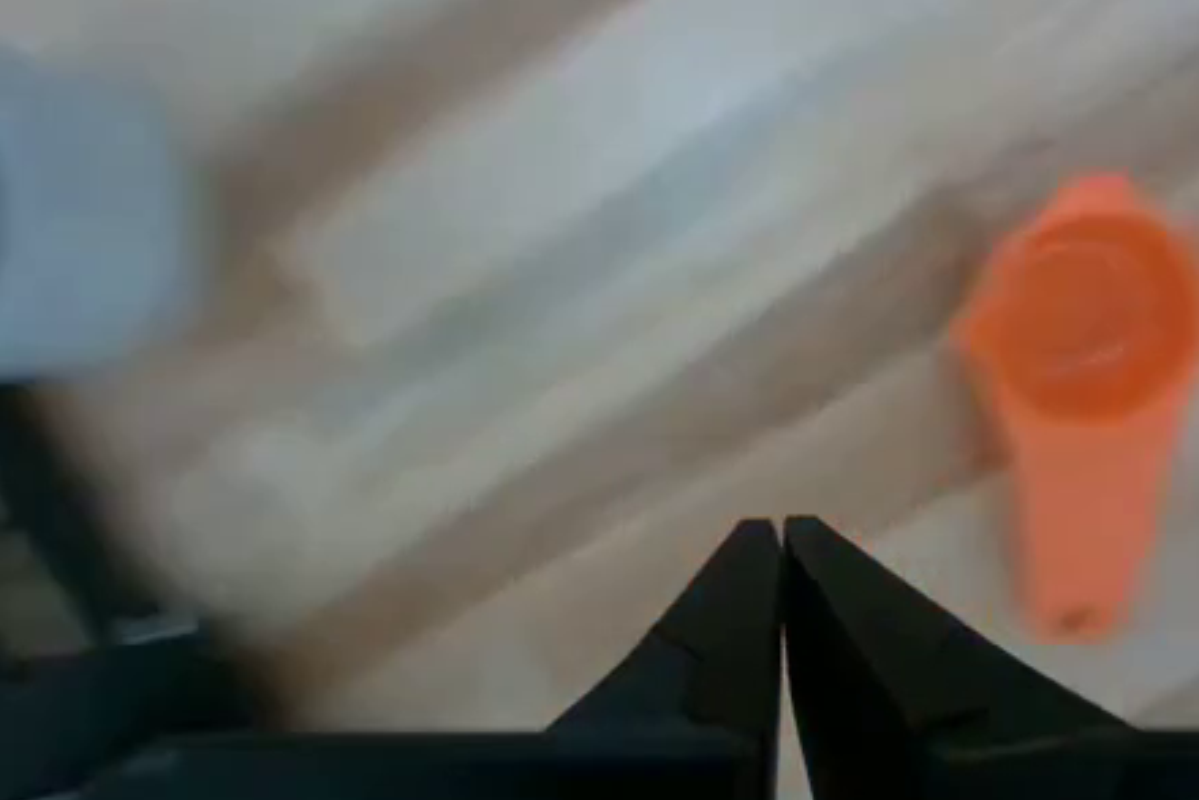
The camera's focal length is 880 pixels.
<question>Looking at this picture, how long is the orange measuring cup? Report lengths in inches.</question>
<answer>4.5</answer>
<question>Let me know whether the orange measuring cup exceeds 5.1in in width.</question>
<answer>no</answer>
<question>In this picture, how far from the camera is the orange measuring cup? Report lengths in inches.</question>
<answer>9.4</answer>
